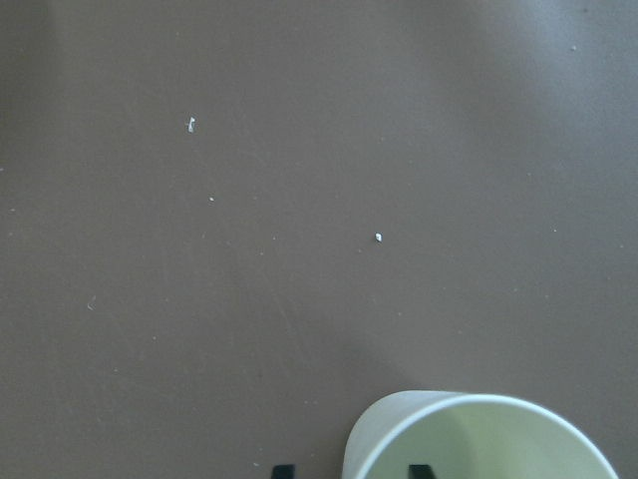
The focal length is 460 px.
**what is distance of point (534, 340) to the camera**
around 20.5 centimetres

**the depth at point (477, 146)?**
around 22.0 centimetres

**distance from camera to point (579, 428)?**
around 20.0 centimetres

